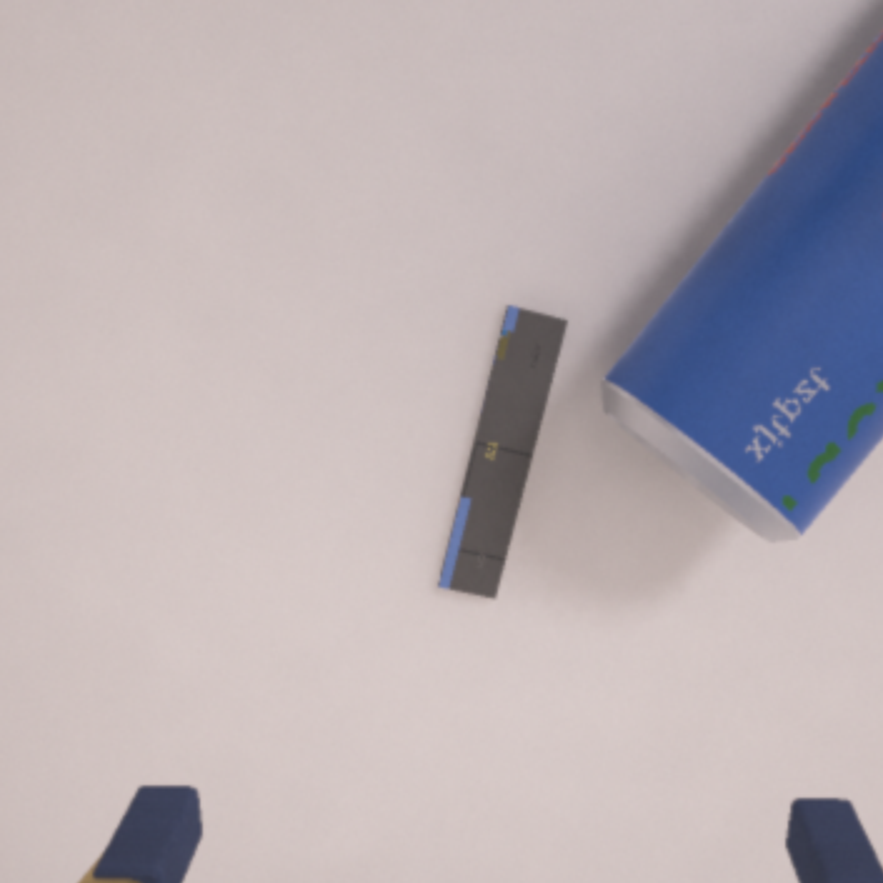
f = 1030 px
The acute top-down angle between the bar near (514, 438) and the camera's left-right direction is 76°.
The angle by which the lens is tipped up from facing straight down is 9°.
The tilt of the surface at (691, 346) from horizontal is 54°.
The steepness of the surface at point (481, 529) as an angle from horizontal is 0°.
